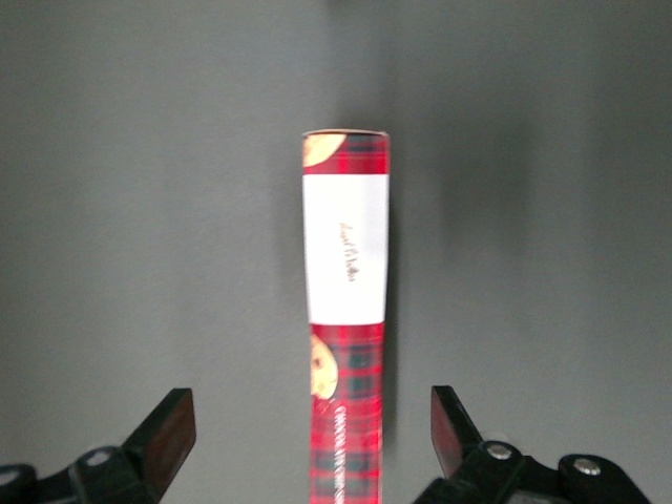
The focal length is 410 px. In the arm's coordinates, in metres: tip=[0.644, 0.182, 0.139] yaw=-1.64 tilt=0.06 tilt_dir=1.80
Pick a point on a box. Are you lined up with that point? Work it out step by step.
Box: at (347, 315)
Where the gripper would land: (319, 346)
Error right in the image ≈ 0.015 m
Error up in the image ≈ 0.017 m
Image right, in the arm's axes = (cos(yaw), sin(yaw)) = (cos(-1.64), sin(-1.64)) = (-0.069, -0.998)
Image up, in the arm's axes = (-sin(yaw), cos(yaw)) = (0.998, -0.069)
Move = error right × image right + error up × image up = 0.015 × (-0.069, -0.998) + 0.017 × (0.998, -0.069) = (0.016, -0.016) m
New position = tip + move = (0.644, 0.182) + (0.016, -0.016) = (0.660, 0.166) m
Distance to move = √(0.016² + (-0.016)²) = 0.023 m
Lined up (within 0.02 m)? 0.023 ≥ 0.02, so no
